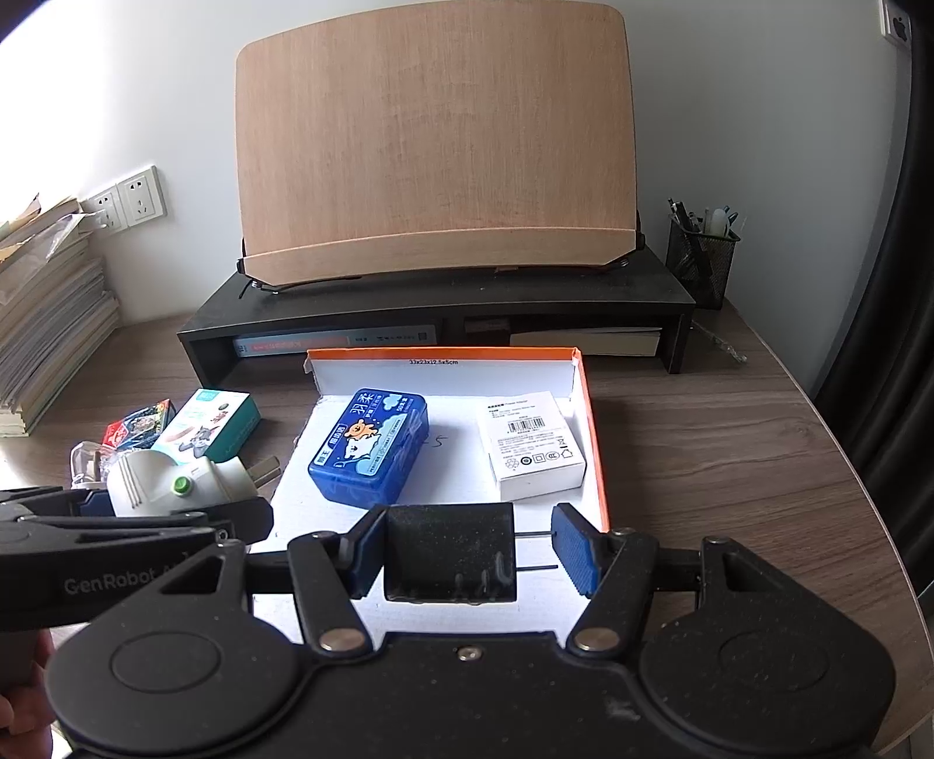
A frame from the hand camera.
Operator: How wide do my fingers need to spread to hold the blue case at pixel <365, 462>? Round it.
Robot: 6 centimetres
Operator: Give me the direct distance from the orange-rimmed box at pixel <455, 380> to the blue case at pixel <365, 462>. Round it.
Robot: 11 centimetres
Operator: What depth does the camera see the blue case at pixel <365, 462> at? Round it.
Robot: 27 centimetres
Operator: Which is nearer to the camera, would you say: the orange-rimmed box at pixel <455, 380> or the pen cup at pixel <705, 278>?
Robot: the orange-rimmed box
